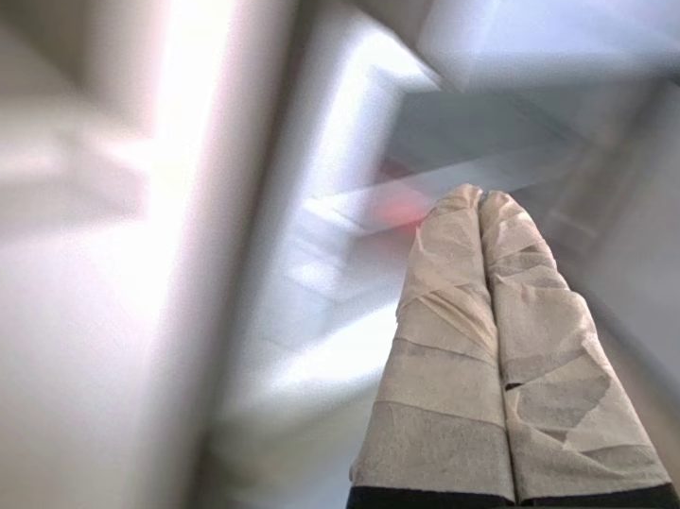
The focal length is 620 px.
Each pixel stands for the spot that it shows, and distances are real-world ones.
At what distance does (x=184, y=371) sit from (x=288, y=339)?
8.6 centimetres

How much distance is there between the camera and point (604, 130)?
0.70 meters

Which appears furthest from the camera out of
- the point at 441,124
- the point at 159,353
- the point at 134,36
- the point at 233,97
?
the point at 441,124

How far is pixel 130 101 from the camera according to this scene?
11.11 inches

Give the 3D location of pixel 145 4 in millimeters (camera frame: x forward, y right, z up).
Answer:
(255, -76, 100)

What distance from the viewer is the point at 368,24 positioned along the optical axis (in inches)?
11.68

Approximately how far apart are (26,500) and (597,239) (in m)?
0.69

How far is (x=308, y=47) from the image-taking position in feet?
1.05

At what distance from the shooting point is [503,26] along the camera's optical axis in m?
0.29

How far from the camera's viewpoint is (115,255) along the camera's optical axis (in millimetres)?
335

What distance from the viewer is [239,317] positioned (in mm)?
434

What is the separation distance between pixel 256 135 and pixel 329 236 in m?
0.11

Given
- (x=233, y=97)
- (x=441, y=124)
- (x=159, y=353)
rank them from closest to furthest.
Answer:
(x=233, y=97)
(x=159, y=353)
(x=441, y=124)

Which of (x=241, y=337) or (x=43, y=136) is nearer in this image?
(x=43, y=136)

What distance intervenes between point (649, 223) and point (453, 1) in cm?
61.3

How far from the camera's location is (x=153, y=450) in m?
0.48

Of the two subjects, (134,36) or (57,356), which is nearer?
(134,36)

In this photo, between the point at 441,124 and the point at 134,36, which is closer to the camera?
the point at 134,36

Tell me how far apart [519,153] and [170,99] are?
1.472ft

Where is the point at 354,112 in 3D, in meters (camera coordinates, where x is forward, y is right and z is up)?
(0.361, 0.009, 0.083)

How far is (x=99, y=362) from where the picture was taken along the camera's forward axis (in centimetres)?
38.0

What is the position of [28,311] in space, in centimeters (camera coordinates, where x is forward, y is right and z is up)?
(32.4, -15.0, -2.8)

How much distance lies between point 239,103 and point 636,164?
0.59 meters
